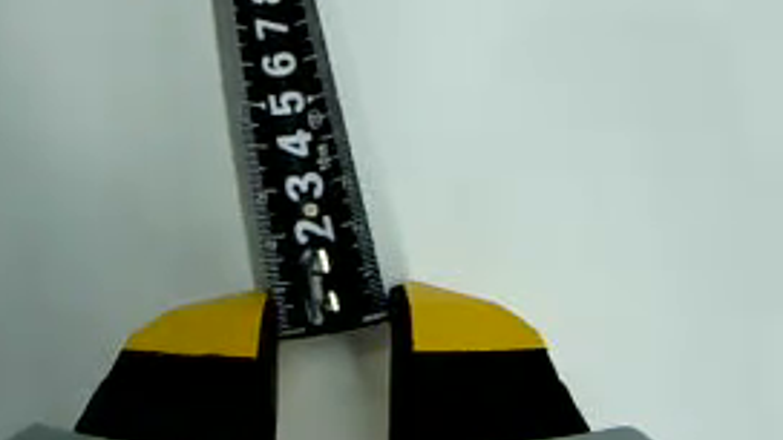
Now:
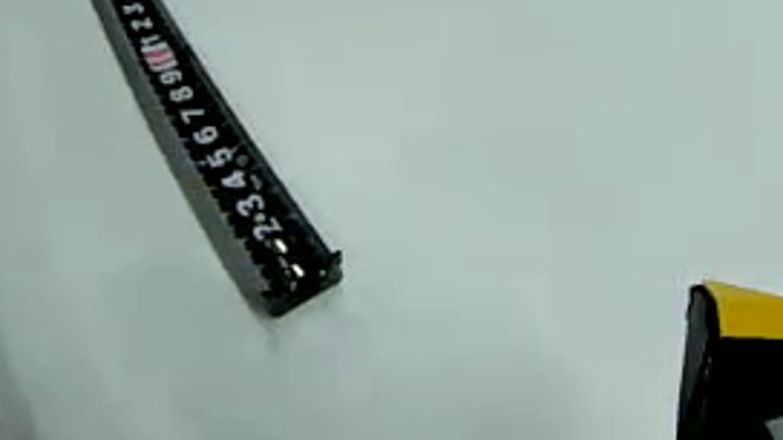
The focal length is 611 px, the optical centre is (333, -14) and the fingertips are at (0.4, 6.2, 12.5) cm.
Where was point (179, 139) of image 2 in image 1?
[242, 58]
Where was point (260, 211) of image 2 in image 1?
[314, 200]
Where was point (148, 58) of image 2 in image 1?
out of view
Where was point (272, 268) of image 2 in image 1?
[300, 291]
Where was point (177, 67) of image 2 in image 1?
out of view
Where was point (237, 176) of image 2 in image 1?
[301, 139]
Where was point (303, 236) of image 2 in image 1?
[357, 260]
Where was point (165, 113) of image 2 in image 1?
[236, 14]
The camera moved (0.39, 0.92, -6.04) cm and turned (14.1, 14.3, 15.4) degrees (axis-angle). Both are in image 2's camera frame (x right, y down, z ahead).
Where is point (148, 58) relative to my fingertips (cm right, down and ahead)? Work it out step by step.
Same point in image 1: out of view, so can't triangulate
Depth by eye ≈ 21.5 cm
Right of the camera ≈ -6.8 cm
Down from the camera ≈ 2.7 cm
From the fingertips = (right, down, depth) − fingertips = (-6.8, 2.7, 21.5) − (0.4, 6.2, 12.5) = (-7.2, -3.5, 9.0) cm
Between the fingers? no
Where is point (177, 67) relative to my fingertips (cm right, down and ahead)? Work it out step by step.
Same point in image 1: out of view, so can't triangulate
Depth by eye ≈ 21.1 cm
Right of the camera ≈ -5.6 cm
Down from the camera ≈ 2.9 cm
From the fingertips = (right, down, depth) − fingertips = (-5.6, 2.9, 21.1) − (0.4, 6.2, 12.5) = (-6.0, -3.3, 8.6) cm
Between the fingers? no
